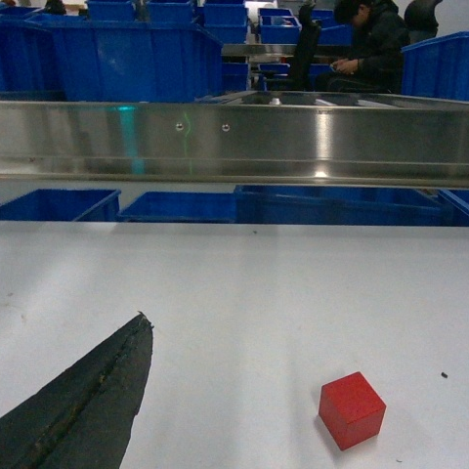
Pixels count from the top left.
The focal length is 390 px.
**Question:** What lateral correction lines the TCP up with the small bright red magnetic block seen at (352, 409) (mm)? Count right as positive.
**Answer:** +40

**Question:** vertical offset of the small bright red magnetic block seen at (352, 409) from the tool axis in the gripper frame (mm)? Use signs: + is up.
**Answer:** -169

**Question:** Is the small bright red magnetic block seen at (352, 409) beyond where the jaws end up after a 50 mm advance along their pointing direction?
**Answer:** yes

